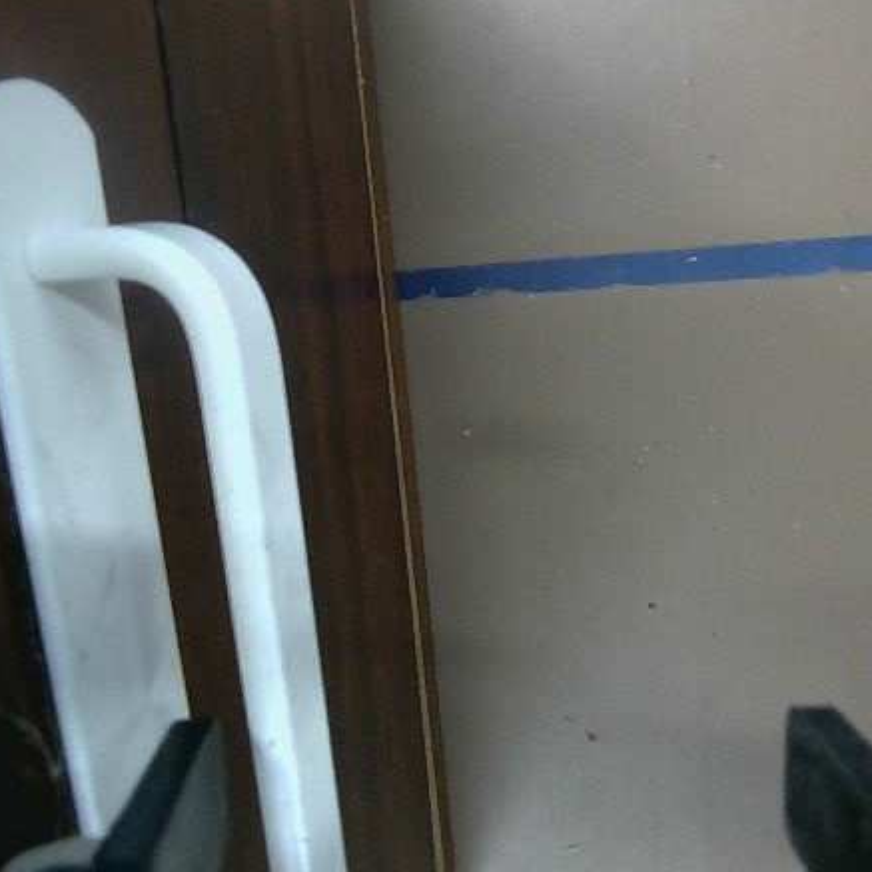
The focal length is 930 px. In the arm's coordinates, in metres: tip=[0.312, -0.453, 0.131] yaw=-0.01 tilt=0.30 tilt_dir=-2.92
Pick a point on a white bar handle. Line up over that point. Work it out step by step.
White bar handle: at (50, 262)
Where the gripper would land: (596, 508)
Offset right in the image: about -0.056 m
Offset up in the image: about 0.082 m
Image right, in the arm's axes = (cos(yaw), sin(yaw)) = (cos(-0.01), sin(-0.01)) = (1.000, -0.010)
Image up, in the arm's axes = (-sin(yaw), cos(yaw)) = (0.010, 1.000)
Move = offset right * image right + offset up * image up = -0.056 * (1.000, -0.010) + 0.082 * (0.010, 1.000) = (-0.055, 0.083) m
Target = tip + move = (0.312, -0.453) + (-0.055, 0.083) = (0.257, -0.370) m
Length of the move = sqrt((-0.055)^2 + 0.083^2) = 0.100 m
Lined up to begin with (within 0.02 m)? 0.100 >= 0.02, so no
